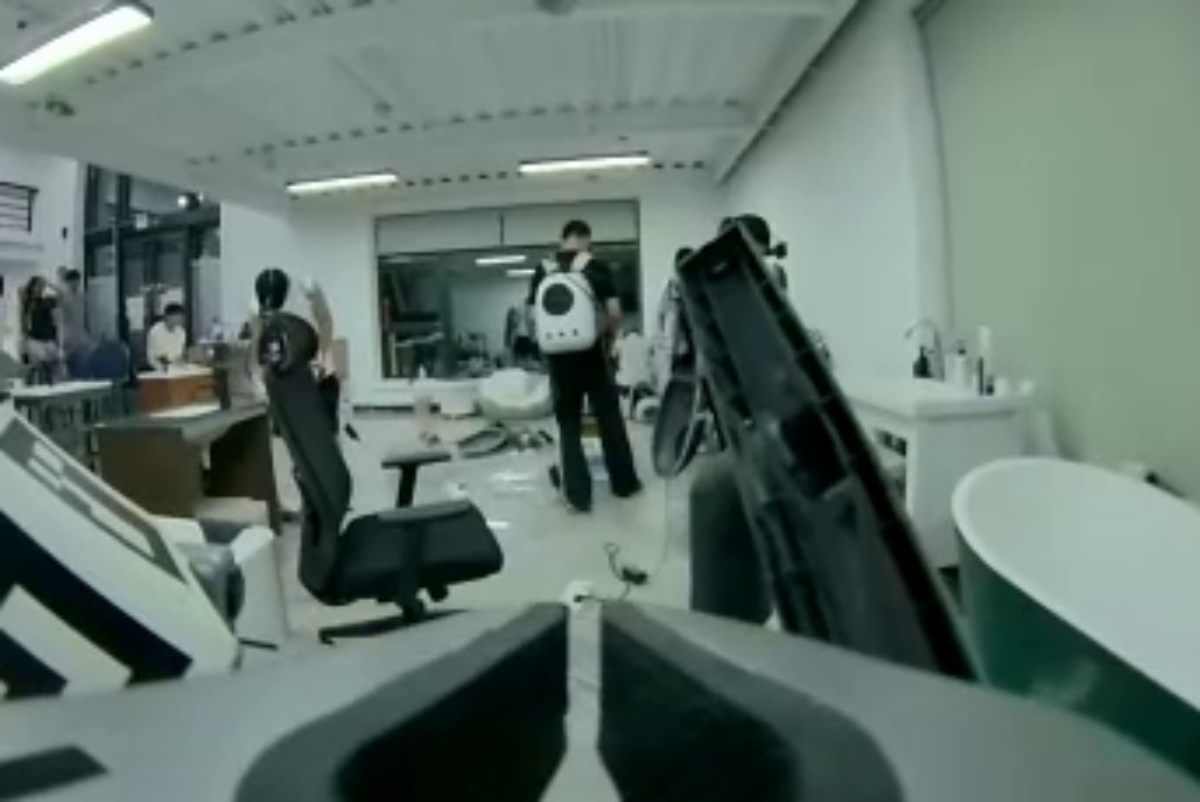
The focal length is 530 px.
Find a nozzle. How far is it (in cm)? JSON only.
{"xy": [813, 460], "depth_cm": 18.1}
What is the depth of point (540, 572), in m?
2.159
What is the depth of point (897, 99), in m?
2.248
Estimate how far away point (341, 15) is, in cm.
252.2
